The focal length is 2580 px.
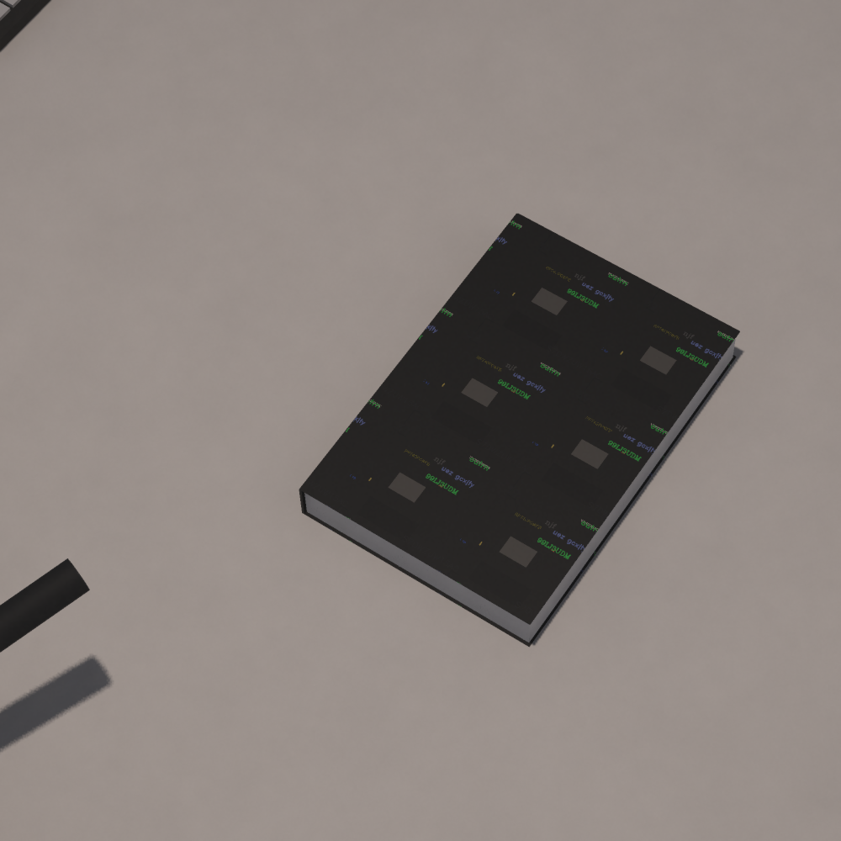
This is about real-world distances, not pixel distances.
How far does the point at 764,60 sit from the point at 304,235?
1.148ft

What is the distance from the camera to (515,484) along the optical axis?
1.60 meters

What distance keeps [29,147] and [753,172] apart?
1.635ft

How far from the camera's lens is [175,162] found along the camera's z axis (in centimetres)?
177.1

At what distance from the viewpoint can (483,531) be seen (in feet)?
5.20

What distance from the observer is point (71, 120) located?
1.79 m

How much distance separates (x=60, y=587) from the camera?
1.45 metres

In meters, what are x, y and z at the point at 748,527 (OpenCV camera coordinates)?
(0.206, 0.067, 1.617)

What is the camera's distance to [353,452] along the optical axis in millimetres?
1615

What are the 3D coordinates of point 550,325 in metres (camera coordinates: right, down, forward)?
(0.084, -0.061, 1.660)

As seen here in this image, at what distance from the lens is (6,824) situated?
1.53 m

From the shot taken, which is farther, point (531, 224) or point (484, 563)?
point (531, 224)

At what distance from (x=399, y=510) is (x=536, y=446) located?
0.10 m

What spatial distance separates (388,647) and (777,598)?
24.2 centimetres

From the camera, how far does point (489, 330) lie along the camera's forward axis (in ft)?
5.44

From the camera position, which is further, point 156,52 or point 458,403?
point 156,52

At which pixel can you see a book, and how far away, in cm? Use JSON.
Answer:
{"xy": [520, 427], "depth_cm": 162.1}

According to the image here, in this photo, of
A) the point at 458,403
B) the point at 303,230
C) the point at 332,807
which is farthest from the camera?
the point at 303,230
